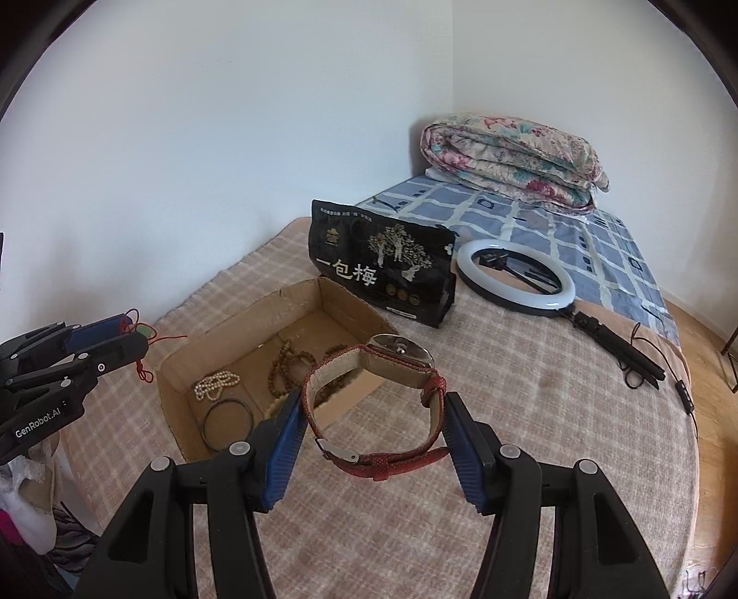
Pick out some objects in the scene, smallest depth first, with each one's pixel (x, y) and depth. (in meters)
1. black snack bag: [401, 267]; 0.382 m
2. cardboard box: [317, 315]; 0.411 m
3. white ring light: [496, 290]; 0.429 m
4. folded floral quilt: [514, 158]; 0.821 m

